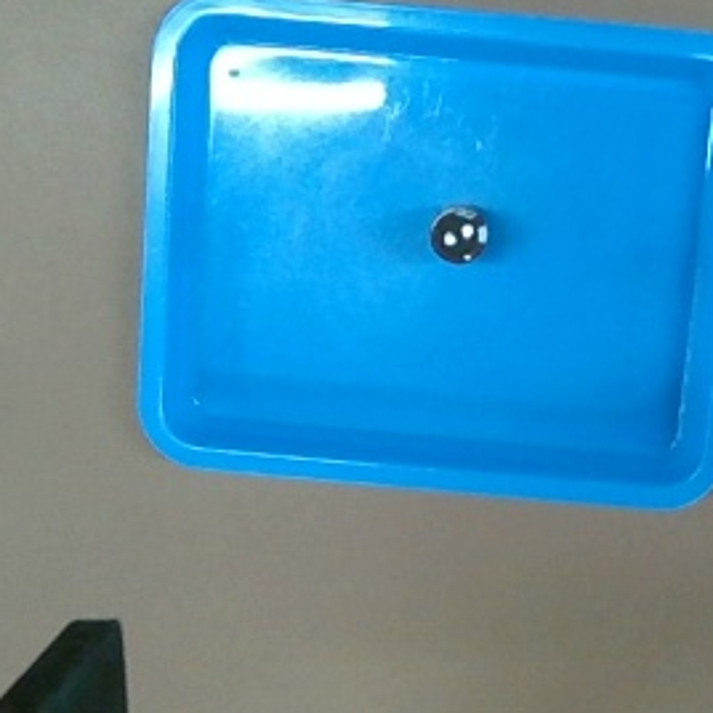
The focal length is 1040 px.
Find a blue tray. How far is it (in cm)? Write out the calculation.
Location: (192, 413)
Edges: (426, 487), (468, 15)
Span in pixels = sqrt((468 - 426)^2 + (487 - 15)^2) = 474 px
Physical span ≈ 26.2 cm
Depth = focal length * physical span / span in pixels = 1040 * 26.2 / 474 = 57.5 cm
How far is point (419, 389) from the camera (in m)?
0.607
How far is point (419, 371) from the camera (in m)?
0.605
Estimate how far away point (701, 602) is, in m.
0.626
